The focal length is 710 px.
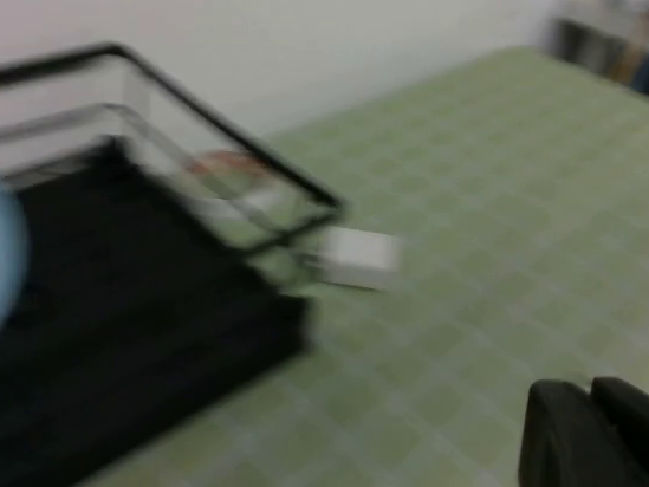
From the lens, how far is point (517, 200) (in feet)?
2.370

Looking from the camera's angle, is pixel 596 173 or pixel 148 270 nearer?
pixel 148 270

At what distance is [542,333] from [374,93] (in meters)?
0.398

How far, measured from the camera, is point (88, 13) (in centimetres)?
57.2

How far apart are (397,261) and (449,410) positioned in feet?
0.559

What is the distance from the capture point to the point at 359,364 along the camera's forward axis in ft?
1.738

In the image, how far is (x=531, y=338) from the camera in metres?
0.562

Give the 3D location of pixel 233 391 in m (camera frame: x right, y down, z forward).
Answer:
(-0.064, 0.104, 0.496)

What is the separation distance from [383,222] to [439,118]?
233 mm

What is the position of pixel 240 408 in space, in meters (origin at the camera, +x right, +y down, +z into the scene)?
(-0.058, 0.114, 0.488)

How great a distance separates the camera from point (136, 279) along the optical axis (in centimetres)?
57.1

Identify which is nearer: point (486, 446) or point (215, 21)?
point (486, 446)

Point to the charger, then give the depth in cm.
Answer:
[355, 255], 59.6 cm

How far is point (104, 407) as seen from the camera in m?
0.458

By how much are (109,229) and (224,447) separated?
0.808ft

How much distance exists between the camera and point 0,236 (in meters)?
0.454

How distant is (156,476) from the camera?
1.441ft

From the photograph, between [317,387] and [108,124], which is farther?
[108,124]

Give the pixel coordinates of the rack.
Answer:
(143, 315)
